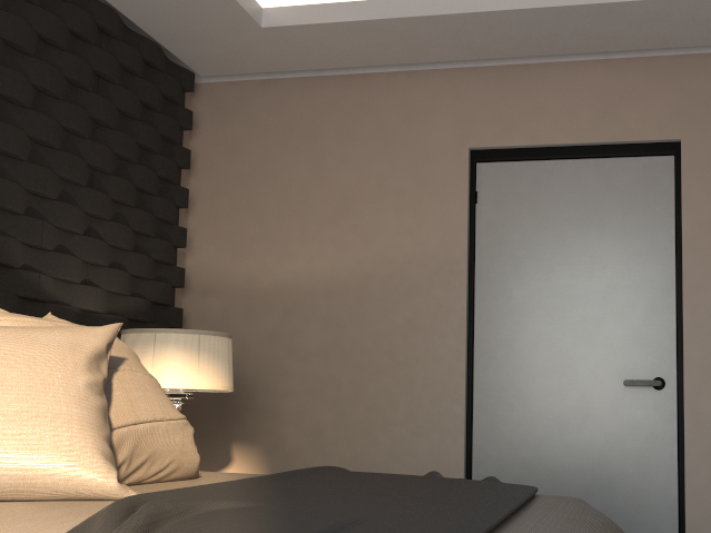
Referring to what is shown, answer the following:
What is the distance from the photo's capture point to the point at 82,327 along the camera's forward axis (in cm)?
217

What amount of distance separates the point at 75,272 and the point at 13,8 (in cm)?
101

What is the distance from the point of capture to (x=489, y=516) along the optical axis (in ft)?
5.86

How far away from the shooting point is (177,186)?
16.0 feet

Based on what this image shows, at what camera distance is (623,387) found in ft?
14.5

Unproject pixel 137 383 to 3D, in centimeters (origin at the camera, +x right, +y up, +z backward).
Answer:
(-52, -28, -238)

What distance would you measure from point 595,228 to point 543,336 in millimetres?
567

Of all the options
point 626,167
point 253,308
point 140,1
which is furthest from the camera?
point 253,308

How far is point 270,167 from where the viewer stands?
5.04m

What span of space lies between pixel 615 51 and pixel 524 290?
1.22 meters

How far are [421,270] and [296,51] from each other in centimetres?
120

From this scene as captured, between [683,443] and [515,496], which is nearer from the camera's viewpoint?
[515,496]

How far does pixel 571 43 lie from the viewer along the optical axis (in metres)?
4.45

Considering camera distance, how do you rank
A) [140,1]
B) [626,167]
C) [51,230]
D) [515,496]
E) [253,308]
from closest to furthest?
[515,496] → [51,230] → [140,1] → [626,167] → [253,308]

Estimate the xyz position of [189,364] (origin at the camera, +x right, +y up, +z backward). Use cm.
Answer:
(-63, -37, -376)

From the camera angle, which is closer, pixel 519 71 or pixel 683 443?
pixel 683 443

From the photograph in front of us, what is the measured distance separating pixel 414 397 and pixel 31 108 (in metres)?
2.10

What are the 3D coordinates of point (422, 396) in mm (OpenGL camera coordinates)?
(318, -620, -4628)

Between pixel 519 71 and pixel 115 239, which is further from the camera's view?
pixel 519 71

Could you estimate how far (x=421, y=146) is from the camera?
4.82m

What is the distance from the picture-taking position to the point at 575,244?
4.58 metres

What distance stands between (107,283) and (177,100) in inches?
43.3

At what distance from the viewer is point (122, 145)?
4.36 m
